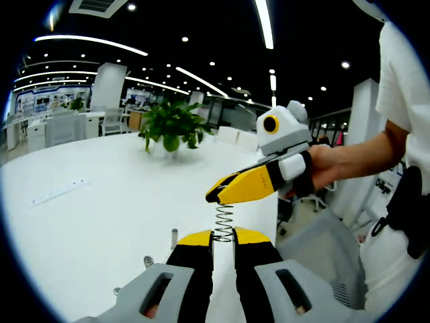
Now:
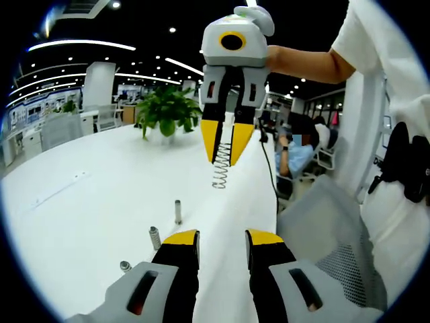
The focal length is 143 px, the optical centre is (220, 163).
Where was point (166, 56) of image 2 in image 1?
[177, 65]
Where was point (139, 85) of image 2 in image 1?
[148, 91]
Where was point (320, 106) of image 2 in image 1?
[325, 125]
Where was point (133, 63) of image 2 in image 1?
[144, 69]
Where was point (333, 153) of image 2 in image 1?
hidden
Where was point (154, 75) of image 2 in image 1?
[164, 82]
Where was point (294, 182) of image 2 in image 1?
[295, 204]
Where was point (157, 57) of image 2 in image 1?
[168, 65]
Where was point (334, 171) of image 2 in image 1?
[335, 193]
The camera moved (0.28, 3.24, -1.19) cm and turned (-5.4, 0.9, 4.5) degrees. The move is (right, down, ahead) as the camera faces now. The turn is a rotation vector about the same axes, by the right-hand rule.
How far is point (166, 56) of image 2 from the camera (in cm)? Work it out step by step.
In image 1: (177, 65)
Lens distortion: too large to triangulate
Estimated depth ≈ 391.1 cm
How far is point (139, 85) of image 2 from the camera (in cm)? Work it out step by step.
In image 1: (148, 91)
Lens distortion: too large to triangulate
Estimated depth ≈ 501.4 cm
